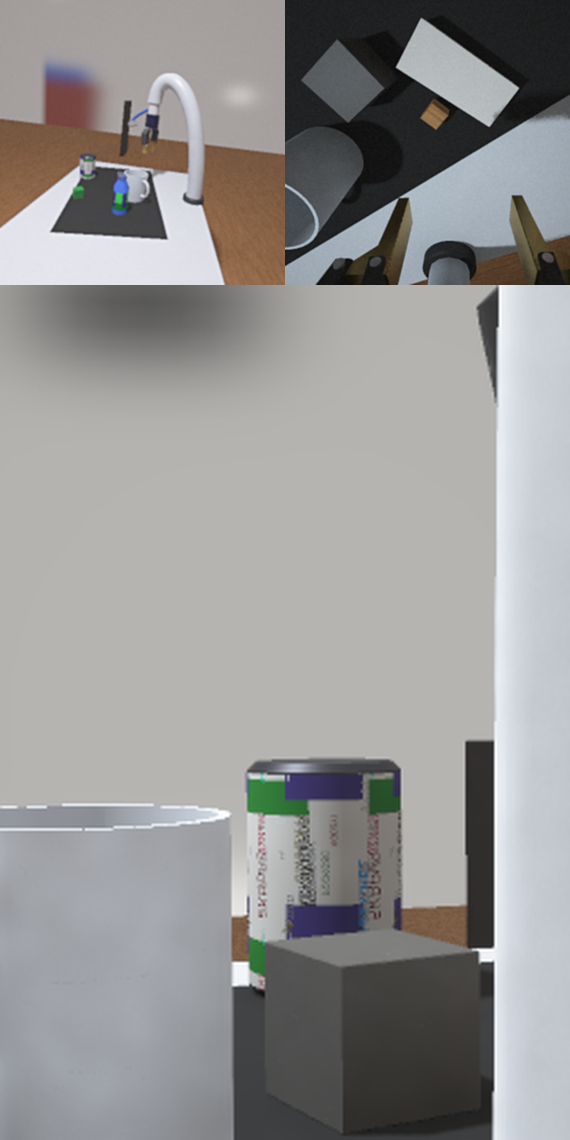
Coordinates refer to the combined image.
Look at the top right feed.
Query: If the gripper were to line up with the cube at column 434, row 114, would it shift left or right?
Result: left
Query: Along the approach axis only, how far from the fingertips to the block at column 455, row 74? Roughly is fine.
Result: 123 mm
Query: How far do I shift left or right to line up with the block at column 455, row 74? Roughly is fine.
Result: 3 mm to the left
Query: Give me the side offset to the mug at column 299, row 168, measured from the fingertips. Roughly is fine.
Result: 148 mm to the left
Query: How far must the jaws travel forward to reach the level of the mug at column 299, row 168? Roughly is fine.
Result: 71 mm
